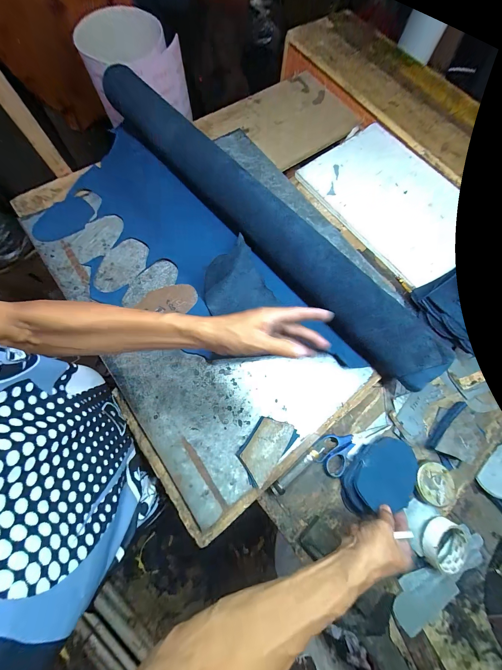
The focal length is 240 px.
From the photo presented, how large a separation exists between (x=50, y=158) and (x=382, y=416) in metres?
0.963

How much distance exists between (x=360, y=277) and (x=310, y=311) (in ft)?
0.731

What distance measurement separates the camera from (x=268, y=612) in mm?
274

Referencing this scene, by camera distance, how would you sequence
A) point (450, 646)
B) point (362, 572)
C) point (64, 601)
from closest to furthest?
point (64, 601) < point (362, 572) < point (450, 646)

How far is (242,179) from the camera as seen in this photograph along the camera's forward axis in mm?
533

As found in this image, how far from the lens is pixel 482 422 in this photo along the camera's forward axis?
0.514 meters

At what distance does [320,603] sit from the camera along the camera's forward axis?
0.282 meters

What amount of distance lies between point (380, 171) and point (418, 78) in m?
0.240

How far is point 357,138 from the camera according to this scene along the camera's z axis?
0.672m

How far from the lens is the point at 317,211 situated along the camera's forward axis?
624mm

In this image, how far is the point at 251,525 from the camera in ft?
3.877

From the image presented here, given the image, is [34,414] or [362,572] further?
[362,572]

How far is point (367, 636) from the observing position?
15.81 inches

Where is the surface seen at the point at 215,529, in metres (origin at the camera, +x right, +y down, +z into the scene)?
(-0.059, 0.324, 0.392)

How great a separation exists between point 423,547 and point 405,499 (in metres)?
0.104

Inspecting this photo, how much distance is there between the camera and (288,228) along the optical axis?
0.495 metres

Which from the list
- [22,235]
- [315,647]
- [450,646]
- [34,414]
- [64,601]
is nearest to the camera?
[64,601]

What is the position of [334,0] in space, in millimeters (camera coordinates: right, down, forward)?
(248, -985, 695)

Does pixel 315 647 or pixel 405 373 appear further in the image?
pixel 315 647

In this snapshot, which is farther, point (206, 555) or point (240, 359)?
point (206, 555)

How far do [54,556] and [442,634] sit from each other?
0.654 metres

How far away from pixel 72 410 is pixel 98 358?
192mm

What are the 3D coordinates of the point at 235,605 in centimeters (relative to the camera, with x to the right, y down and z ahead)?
(-1.9, 32.4, 28.2)
